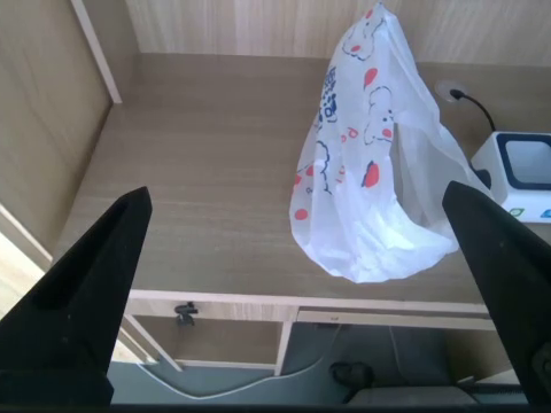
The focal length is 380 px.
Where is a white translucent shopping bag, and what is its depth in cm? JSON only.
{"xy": [375, 161], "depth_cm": 40.5}
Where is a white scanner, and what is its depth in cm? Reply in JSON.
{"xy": [530, 172], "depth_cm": 49.9}
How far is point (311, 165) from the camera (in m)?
0.50
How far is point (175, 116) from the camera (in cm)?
63.1
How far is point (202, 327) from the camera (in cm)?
103.3
